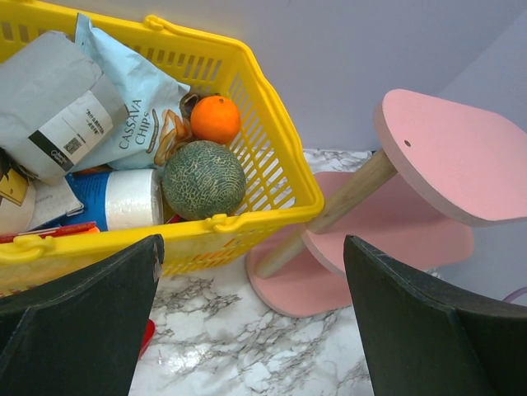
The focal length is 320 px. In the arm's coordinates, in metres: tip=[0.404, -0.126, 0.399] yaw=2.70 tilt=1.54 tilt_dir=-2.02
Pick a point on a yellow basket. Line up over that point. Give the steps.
Yellow basket: at (211, 62)
Going straight down, the gripper lands at: (136, 378)
Error right in the picture ≈ -0.015 m, after correcting for the viewing angle (in raw pixels, the point is right of the landing spot)
Error up in the picture ≈ 0.412 m
Picture right, in the arm's axes = (cos(yaw), sin(yaw)) = (cos(2.70), sin(2.70)) = (-0.904, 0.427)
Picture up, in the arm's axes = (-sin(yaw), cos(yaw)) = (-0.427, -0.904)
Move = error right * picture right + error up * picture up = -0.015 * (-0.904, 0.427) + 0.412 * (-0.427, -0.904) = (-0.162, -0.379) m
Target = tip + move = (0.404, -0.126) + (-0.162, -0.379) = (0.242, -0.505) m
Length of the move = sqrt((-0.162)^2 + (-0.379)^2) = 0.412 m
Lined up before moving (within 0.02 m)? 0.412 >= 0.02, so no
